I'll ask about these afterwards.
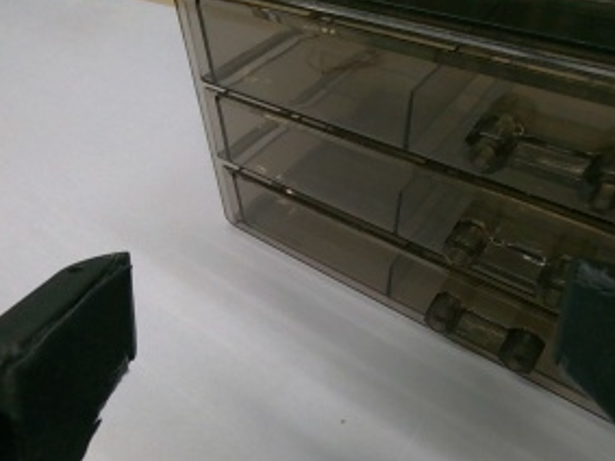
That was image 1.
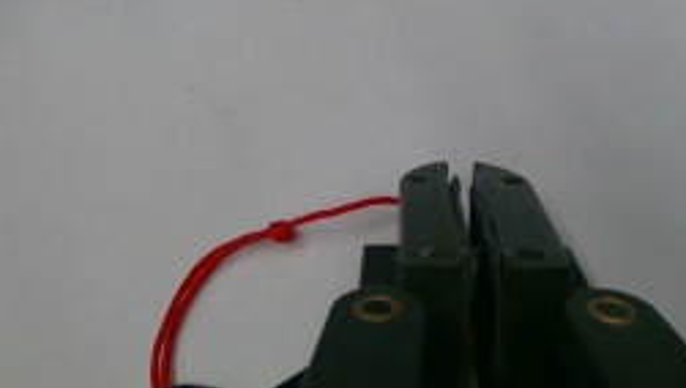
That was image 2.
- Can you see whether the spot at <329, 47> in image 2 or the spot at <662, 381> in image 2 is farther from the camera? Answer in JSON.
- {"answer": "spot at <329, 47> in image 2"}
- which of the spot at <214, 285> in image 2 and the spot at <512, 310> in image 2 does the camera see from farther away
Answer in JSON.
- {"answer": "spot at <214, 285> in image 2"}
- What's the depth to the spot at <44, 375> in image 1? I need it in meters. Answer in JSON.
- {"answer_m": 0.060}
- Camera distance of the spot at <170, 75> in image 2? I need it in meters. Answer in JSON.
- {"answer_m": 0.138}
